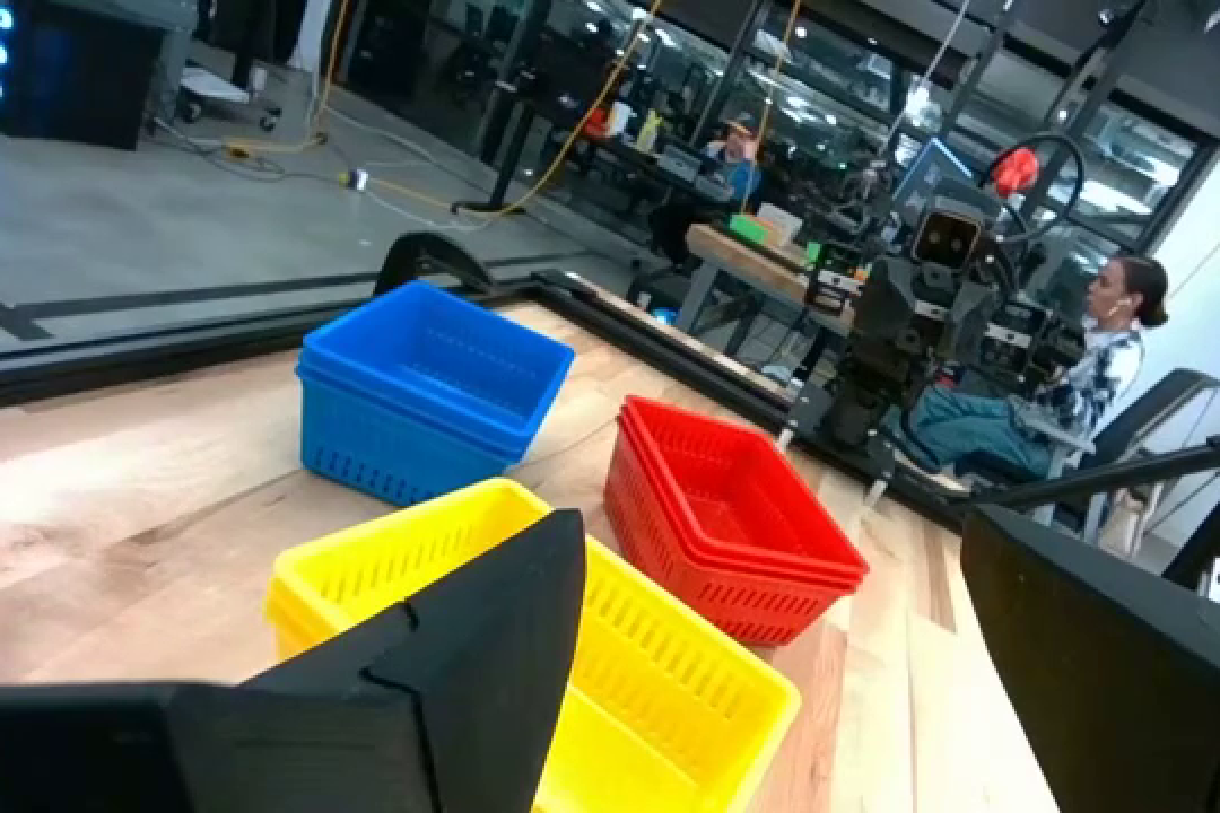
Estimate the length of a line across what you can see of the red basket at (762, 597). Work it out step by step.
Physical size ≈ 16.7 cm
Opposite edges: (625, 409), (802, 629)
Size in pixels = √((802 - 625)² + (629 - 409)²) = 282 px
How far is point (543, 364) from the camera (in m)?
0.489
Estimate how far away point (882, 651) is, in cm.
47.8
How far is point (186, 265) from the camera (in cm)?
243.9
